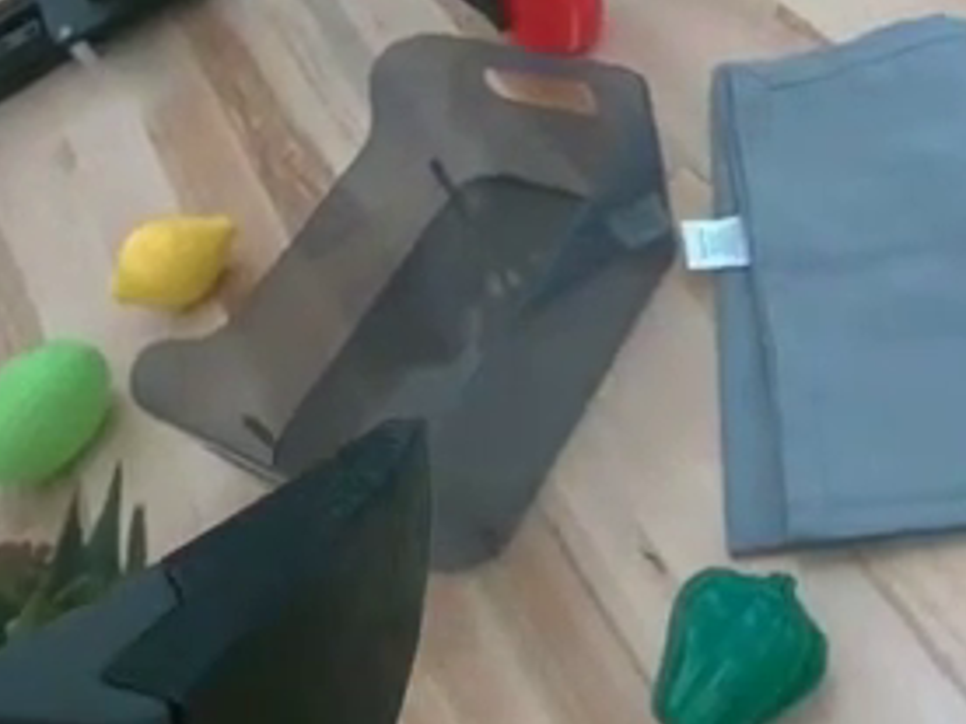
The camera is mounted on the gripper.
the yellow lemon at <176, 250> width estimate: 48 mm.
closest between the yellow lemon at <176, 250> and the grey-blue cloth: The grey-blue cloth.
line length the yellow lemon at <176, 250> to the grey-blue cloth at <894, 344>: 326 mm.
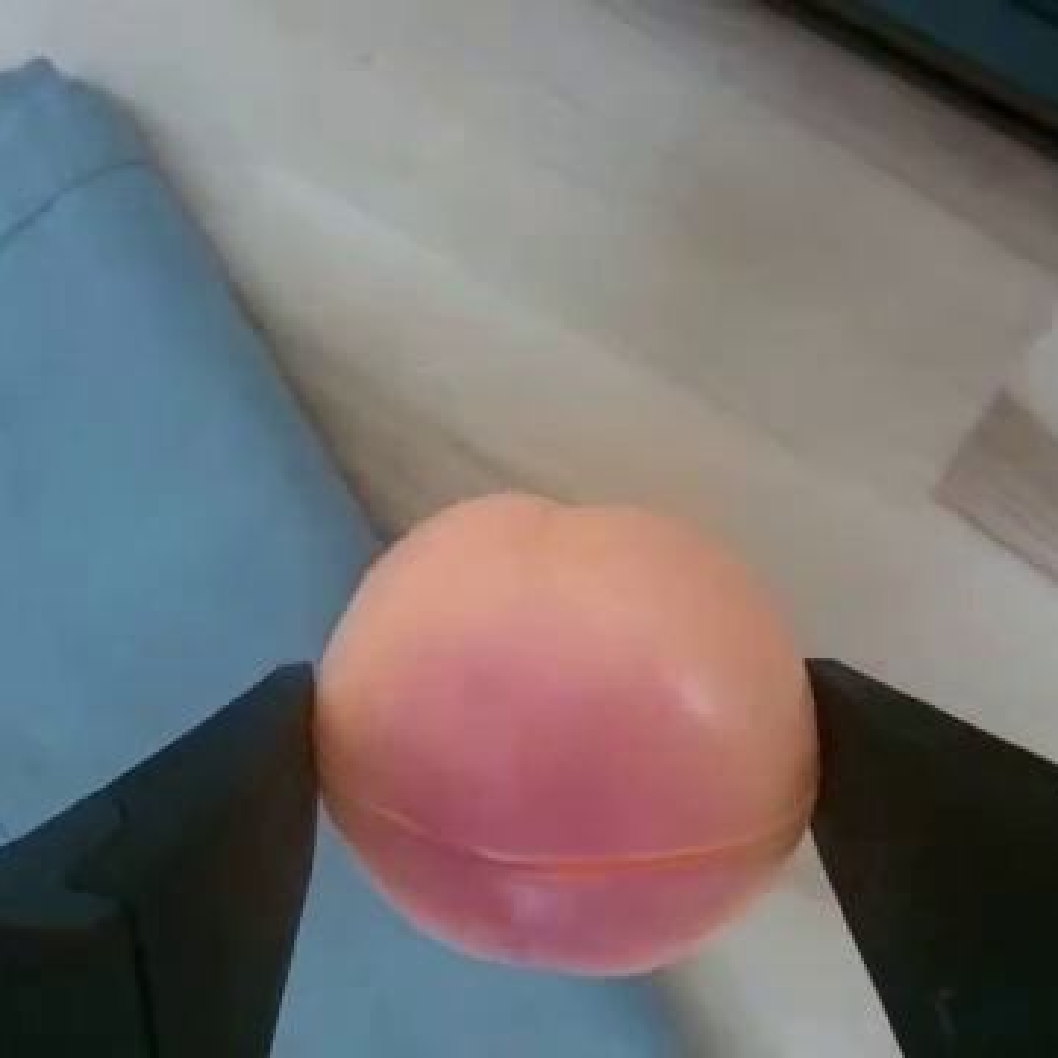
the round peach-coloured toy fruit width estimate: 48 mm.
